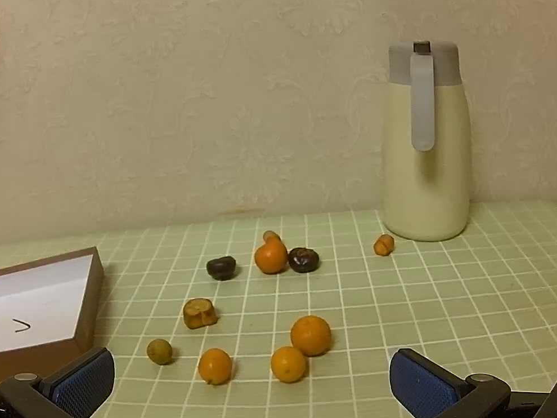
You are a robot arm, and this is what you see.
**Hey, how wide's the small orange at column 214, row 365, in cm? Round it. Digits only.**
3

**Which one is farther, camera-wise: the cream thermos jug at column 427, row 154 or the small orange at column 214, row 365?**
cream thermos jug

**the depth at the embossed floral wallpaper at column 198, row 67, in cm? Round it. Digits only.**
59

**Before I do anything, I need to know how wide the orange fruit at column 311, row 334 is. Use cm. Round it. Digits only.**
4

